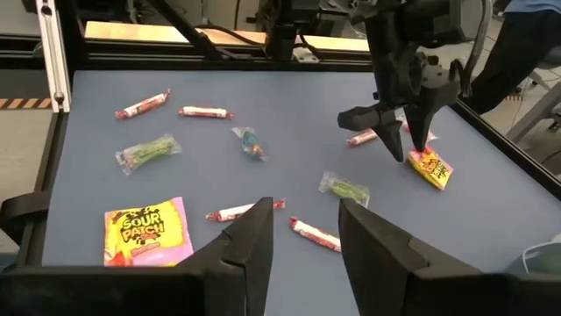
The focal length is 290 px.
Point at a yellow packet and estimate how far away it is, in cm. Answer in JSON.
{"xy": [433, 168], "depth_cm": 44.3}
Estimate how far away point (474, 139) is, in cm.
55.8
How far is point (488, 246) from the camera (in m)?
0.373
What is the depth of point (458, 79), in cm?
33.0
